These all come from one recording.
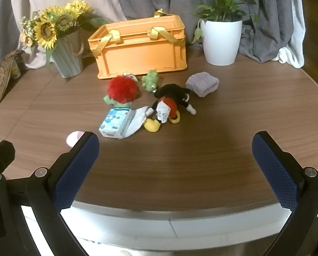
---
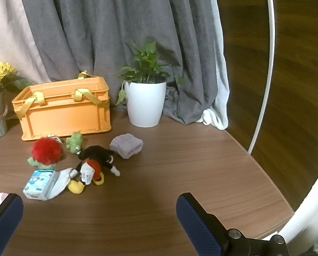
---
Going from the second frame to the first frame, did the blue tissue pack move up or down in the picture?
up
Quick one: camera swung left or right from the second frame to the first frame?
left
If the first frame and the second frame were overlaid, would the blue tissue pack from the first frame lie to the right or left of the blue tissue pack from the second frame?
right
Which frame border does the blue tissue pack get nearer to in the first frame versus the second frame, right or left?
right
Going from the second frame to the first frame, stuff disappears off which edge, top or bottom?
top
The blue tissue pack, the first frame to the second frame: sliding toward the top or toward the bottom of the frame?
toward the bottom
